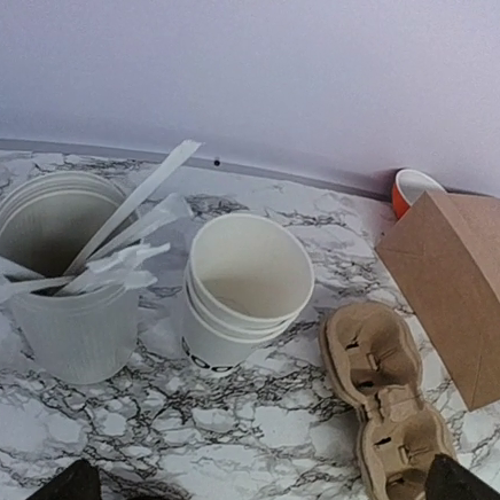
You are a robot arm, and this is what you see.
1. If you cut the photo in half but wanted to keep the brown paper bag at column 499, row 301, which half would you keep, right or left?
right
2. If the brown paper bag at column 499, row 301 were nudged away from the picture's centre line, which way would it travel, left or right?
right
